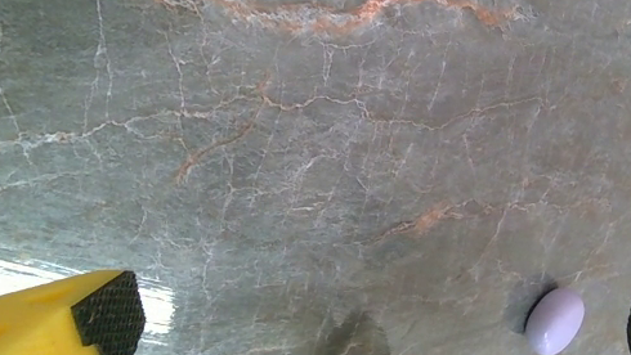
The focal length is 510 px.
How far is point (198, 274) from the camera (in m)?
0.179
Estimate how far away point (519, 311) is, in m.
0.342
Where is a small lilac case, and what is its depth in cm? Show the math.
Pixel: (555, 320)
Edge pixels: (533, 350), (575, 292)
Apparent size = sqrt((575 - 533)^2 + (350 - 292)^2) = 72 px
Actual size: about 4.9 cm
Distance = focal length * actual size / apparent size = 510 * 4.9 / 72 = 34.7 cm
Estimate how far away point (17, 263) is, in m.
0.142
